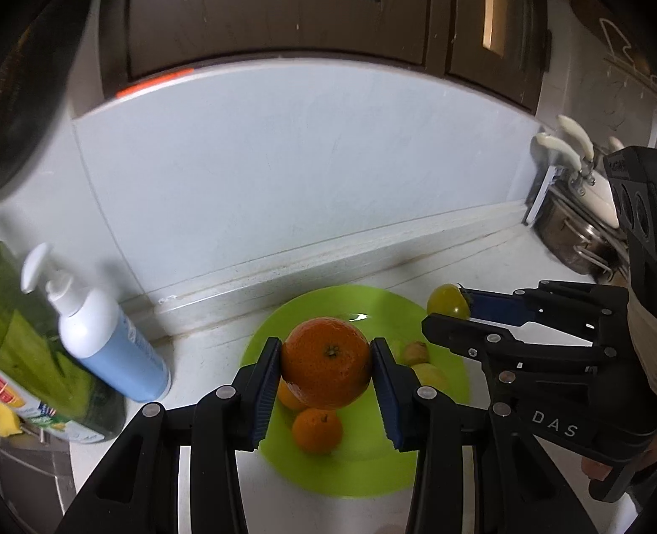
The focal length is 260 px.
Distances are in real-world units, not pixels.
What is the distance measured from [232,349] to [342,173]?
0.695 ft

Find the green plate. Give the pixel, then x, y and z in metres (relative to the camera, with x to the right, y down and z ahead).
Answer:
(371,464), at (0.036, 0.162, 0.166)

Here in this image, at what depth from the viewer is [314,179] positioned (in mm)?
231

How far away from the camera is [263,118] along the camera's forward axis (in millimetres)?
172

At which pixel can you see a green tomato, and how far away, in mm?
(447, 300), 138 mm

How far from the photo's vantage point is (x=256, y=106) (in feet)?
0.54

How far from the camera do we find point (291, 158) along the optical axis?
20.6 centimetres

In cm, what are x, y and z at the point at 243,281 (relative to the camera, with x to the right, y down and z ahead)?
(-8.9, 1.5, 26.2)

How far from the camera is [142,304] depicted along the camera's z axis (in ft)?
0.73

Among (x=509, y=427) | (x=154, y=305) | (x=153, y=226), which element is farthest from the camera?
(x=154, y=305)

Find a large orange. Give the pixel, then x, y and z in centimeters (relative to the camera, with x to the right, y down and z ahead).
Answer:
[326,363], at (-0.1, 3.7, 9.4)

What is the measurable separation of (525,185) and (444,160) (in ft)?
1.05

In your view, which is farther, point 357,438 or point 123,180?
point 357,438

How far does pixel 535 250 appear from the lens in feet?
1.37

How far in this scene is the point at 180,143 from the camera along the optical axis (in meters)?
0.15

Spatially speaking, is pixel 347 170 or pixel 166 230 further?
pixel 347 170

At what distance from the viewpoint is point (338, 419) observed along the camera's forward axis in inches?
6.89

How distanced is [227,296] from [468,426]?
24.8cm

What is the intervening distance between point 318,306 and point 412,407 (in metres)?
0.21

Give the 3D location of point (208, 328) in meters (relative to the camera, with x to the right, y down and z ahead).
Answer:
(-0.136, 0.069, 0.266)
